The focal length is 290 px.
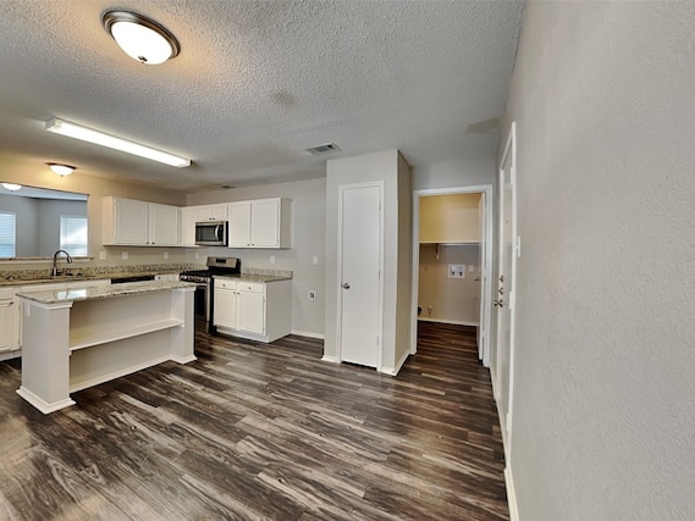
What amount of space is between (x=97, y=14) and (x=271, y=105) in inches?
40.2

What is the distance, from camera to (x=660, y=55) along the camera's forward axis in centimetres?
41

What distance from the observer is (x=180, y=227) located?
5.12 meters

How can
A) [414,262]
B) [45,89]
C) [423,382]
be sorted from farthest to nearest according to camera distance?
1. [414,262]
2. [423,382]
3. [45,89]

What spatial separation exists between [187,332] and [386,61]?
10.8 feet

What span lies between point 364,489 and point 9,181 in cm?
514

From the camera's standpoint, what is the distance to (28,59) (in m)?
1.66

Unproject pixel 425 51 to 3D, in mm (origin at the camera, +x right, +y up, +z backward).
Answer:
(435, 1164, -1596)

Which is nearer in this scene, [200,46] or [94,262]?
[200,46]

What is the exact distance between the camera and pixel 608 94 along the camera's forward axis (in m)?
0.56

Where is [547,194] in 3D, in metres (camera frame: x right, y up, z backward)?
(0.67, 0.22, -0.96)

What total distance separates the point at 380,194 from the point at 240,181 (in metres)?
2.51

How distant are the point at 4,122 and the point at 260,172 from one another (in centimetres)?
231

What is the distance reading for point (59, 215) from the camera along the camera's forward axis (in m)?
5.43

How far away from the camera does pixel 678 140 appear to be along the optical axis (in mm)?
367

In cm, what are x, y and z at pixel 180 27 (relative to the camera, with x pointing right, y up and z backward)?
(-85, 118, -144)

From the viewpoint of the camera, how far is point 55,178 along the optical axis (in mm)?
3832

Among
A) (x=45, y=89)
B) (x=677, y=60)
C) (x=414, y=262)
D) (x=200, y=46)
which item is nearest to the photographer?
(x=677, y=60)

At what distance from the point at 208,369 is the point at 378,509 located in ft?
7.60

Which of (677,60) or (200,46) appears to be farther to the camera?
(200,46)

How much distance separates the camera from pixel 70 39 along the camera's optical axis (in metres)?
1.51

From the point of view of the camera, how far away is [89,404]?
233cm

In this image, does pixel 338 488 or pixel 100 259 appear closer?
pixel 338 488
